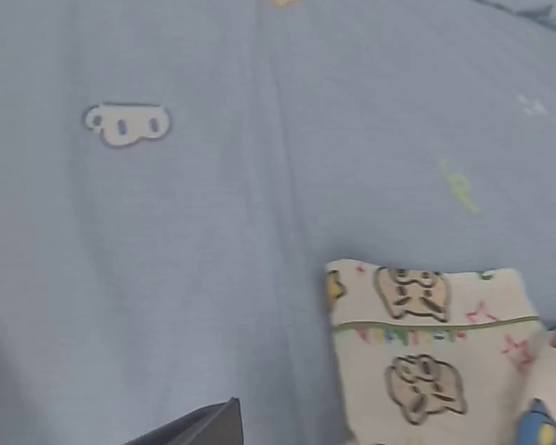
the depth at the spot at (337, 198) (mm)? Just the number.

236

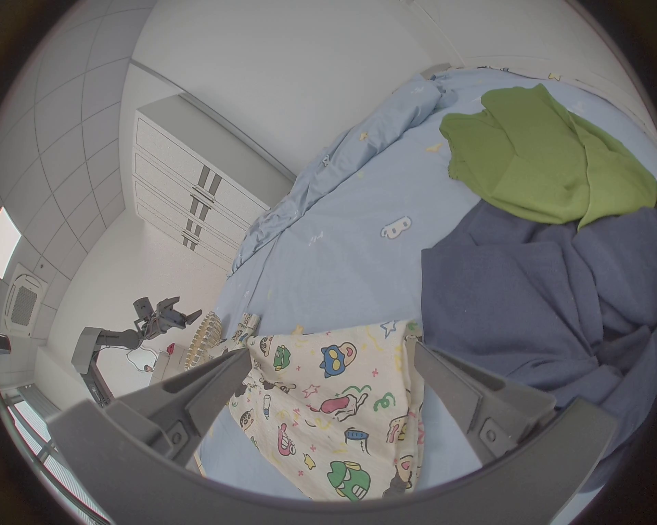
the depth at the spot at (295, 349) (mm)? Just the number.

259

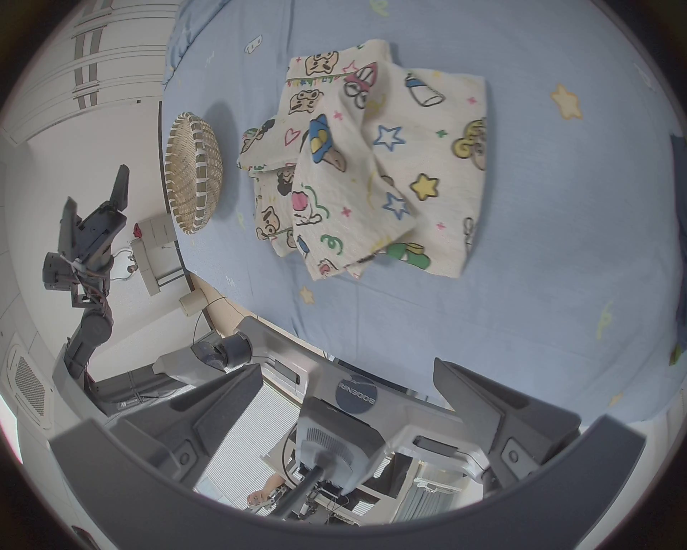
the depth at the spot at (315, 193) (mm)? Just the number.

147

